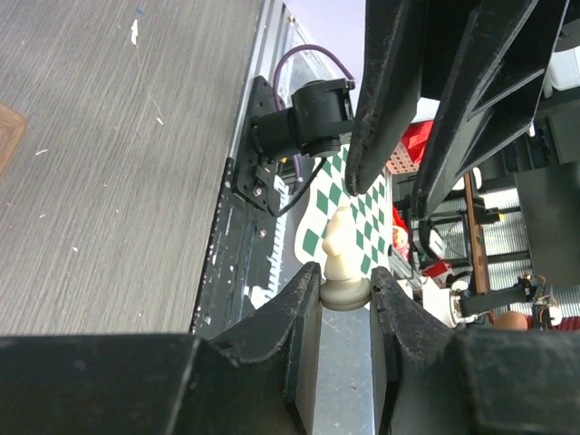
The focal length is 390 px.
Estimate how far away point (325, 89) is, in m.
0.472
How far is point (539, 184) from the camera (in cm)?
389.6
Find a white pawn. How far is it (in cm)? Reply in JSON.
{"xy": [344, 290], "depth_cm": 12.4}
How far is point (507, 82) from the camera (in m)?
0.145
